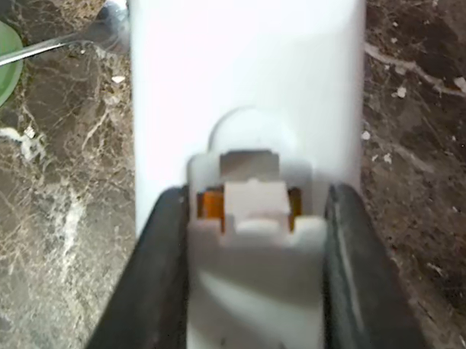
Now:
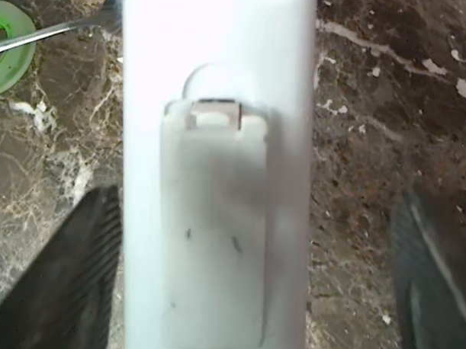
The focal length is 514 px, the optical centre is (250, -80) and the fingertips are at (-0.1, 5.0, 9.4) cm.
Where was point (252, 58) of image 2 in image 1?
[290, 100]
